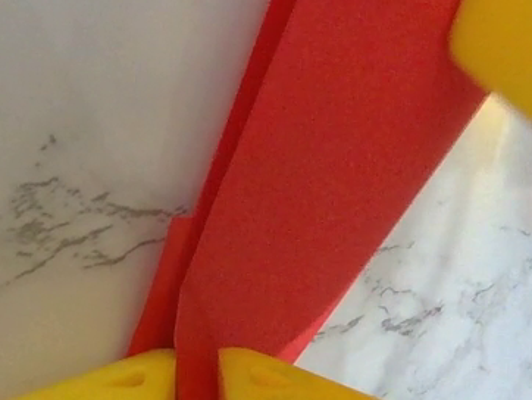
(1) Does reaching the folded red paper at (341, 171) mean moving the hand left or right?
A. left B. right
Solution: B
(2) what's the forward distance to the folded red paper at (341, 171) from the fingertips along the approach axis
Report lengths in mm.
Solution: 14 mm
